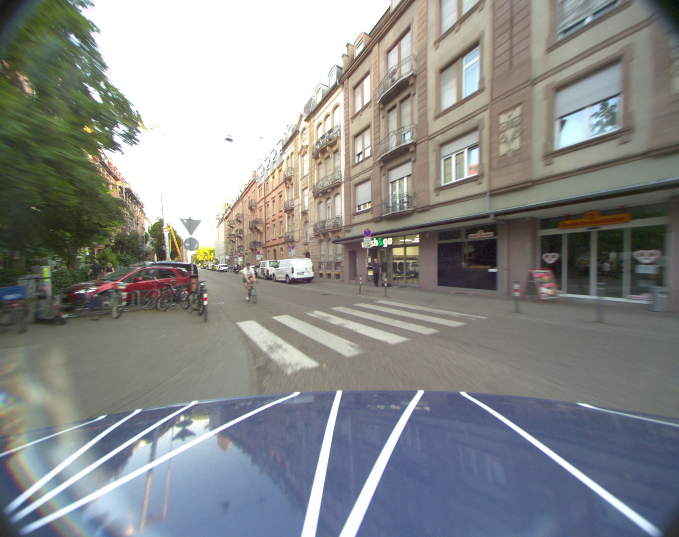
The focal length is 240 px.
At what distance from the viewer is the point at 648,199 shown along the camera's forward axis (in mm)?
5777

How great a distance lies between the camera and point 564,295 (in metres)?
9.57

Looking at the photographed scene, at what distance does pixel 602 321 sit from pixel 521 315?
1.70 metres

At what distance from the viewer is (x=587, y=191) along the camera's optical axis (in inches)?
290

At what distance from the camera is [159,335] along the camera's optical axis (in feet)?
19.0

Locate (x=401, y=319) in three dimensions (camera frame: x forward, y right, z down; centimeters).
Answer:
(688, 177, 145)

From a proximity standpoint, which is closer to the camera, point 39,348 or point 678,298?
point 39,348

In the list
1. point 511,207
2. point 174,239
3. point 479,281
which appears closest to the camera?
point 511,207

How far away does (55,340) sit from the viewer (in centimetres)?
530

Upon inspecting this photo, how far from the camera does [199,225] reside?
10.2 m

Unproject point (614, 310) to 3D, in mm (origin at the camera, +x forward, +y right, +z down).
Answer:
(6944, 7974, 1201)

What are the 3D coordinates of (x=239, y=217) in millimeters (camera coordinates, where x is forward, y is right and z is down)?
(50910, -21115, -10698)

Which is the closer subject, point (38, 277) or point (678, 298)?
point (678, 298)

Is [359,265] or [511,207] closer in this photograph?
[511,207]

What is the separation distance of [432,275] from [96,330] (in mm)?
12379

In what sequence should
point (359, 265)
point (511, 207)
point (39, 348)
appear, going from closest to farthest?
point (39, 348) → point (511, 207) → point (359, 265)

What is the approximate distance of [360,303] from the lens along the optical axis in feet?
31.6

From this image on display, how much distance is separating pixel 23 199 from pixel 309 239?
66.0 feet

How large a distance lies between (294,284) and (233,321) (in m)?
11.4

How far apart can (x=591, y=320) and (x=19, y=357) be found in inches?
485

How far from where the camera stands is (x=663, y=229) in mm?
6458

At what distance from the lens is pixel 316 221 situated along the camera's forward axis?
22.7m

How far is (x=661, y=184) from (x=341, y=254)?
15.7 m
